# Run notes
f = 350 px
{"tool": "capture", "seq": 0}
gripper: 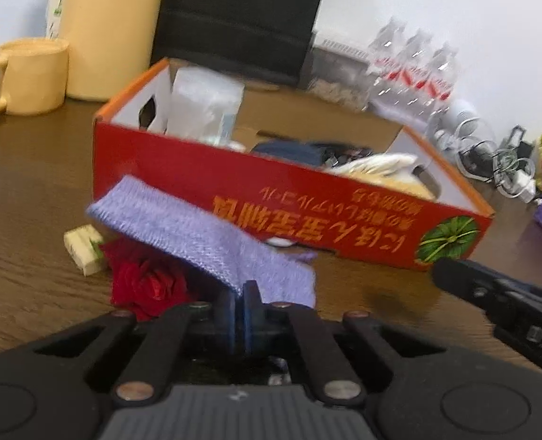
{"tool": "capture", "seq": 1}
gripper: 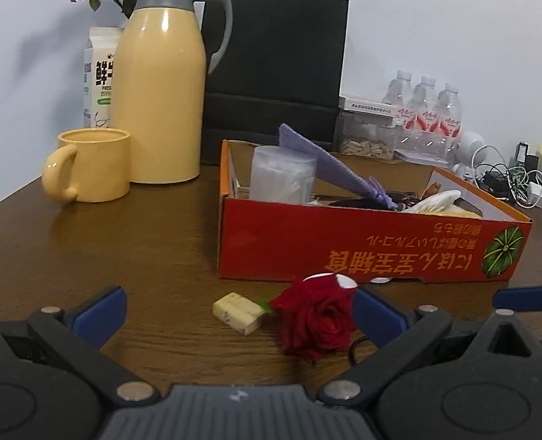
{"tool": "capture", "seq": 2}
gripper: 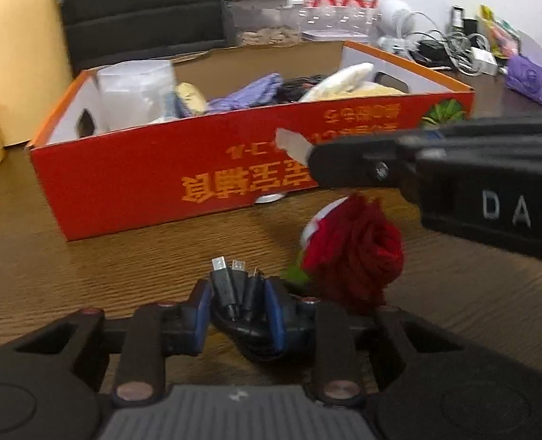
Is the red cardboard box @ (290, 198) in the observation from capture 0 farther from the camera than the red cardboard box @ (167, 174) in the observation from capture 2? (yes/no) yes
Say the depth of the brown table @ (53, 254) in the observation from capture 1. around 27.2 cm
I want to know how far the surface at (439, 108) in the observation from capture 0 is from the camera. around 63.1 cm
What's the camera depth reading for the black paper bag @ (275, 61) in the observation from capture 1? around 56.3 cm
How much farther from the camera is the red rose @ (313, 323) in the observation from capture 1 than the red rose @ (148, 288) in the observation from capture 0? 3.3 cm
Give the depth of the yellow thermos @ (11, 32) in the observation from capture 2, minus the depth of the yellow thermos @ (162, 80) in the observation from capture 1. -14.5 cm
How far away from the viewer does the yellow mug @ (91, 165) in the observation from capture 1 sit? around 36.8 cm
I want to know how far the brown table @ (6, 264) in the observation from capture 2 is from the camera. around 18.9 cm
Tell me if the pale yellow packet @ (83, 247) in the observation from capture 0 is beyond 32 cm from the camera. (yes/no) no
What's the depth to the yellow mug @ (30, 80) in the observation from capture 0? around 30.6 cm
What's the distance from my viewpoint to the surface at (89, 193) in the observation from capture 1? around 38.0 cm
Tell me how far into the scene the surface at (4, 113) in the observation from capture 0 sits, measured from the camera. around 31.6 cm
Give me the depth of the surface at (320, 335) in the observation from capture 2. around 8.5 cm
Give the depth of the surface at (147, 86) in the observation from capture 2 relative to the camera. around 24.9 cm
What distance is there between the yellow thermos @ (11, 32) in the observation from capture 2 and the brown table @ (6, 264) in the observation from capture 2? around 28.2 cm
